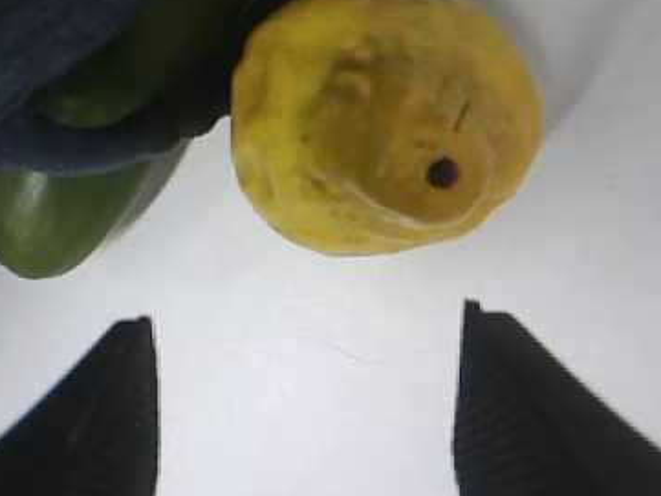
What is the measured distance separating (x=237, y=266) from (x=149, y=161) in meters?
0.042

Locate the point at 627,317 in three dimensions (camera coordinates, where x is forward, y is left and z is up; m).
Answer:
(0.253, -0.082, -0.019)

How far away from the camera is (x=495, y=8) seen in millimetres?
251

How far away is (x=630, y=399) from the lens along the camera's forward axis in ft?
0.838

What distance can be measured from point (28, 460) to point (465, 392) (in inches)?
2.17

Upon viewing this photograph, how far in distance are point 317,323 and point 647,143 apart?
0.106 meters

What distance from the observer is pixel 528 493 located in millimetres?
93

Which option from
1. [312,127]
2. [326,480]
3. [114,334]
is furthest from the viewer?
[326,480]

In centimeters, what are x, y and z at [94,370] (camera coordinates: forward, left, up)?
(10.0, 2.6, -1.3)

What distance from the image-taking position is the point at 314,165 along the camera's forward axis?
0.212 meters

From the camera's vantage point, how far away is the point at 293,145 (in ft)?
0.703

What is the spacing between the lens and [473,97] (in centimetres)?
20.9

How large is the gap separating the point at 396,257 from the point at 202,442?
3.23 inches

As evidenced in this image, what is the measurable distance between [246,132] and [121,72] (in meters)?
0.035

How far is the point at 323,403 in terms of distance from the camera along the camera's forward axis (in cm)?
26.9

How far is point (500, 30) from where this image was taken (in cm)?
23.3

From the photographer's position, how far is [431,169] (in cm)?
19.7

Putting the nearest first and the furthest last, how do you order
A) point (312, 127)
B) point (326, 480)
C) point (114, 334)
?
point (114, 334)
point (312, 127)
point (326, 480)

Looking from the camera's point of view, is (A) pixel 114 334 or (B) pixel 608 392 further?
(B) pixel 608 392

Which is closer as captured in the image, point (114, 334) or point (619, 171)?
point (114, 334)

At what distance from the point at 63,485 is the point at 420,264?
0.615 ft

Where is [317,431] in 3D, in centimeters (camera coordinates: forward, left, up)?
(27.0, 0.4, -5.4)

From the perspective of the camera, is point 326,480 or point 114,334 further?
point 326,480
